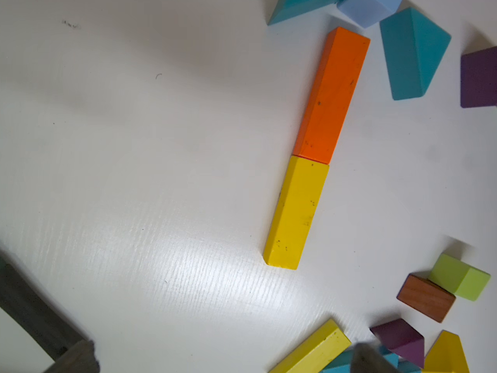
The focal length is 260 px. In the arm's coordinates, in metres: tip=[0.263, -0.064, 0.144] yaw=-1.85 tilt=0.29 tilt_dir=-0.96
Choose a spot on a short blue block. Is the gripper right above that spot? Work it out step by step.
Short blue block: pixel (416, 42)
Where the gripper would land: (194, 232)
Offset right in the picture ~ 0.156 m
Offset up in the picture ~ 0.134 m
Picture right, in the arm's axes = (cos(yaw), sin(yaw)) = (cos(-1.85), sin(-1.85)) = (-0.276, -0.961)
Picture up, in the arm's axes = (-sin(yaw), cos(yaw)) = (0.961, -0.276)
Move = offset right * picture right + offset up * picture up = 0.156 * (-0.276, -0.961) + 0.134 * (0.961, -0.276) = (0.086, -0.187) m
Target = tip + move = (0.263, -0.064) + (0.086, -0.187) = (0.349, -0.251) m
Distance to move = sqrt(0.086**2 + (-0.187)**2) = 0.206 m
Lined up (within 0.02 m)? 0.206 >= 0.02, so no
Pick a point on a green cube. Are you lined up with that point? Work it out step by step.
Green cube: pixel (460, 278)
Where the gripper would land: (194, 232)
Offset right in the picture ~ 0.251 m
Offset up in the picture ~ -0.049 m
Picture right, in the arm's axes = (cos(yaw), sin(yaw)) = (cos(-1.85), sin(-1.85)) = (-0.276, -0.961)
Picture up, in the arm's axes = (-sin(yaw), cos(yaw)) = (0.961, -0.276)
Move = offset right * picture right + offset up * picture up = 0.251 * (-0.276, -0.961) + (-0.049) * (0.961, -0.276) = (-0.116, -0.228) m
Target = tip + move = (0.263, -0.064) + (-0.116, -0.228) = (0.147, -0.292) m
Distance to move = sqrt((-0.116)**2 + (-0.228)**2) = 0.256 m
Lined up (within 0.02 m)? 0.256 >= 0.02, so no
